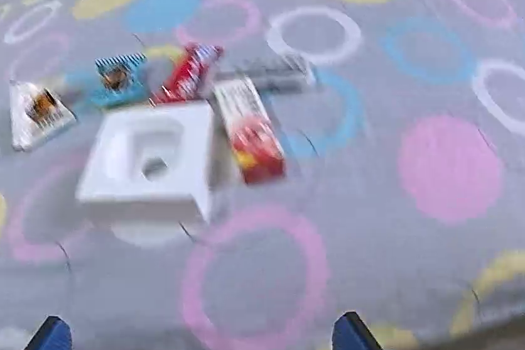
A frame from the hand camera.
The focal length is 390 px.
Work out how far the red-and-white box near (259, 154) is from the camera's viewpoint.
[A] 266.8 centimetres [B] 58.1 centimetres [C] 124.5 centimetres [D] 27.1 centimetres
[D]
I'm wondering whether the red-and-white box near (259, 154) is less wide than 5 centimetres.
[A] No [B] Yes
[B]
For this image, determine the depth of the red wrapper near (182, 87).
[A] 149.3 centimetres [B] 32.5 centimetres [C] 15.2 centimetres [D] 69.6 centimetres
[B]
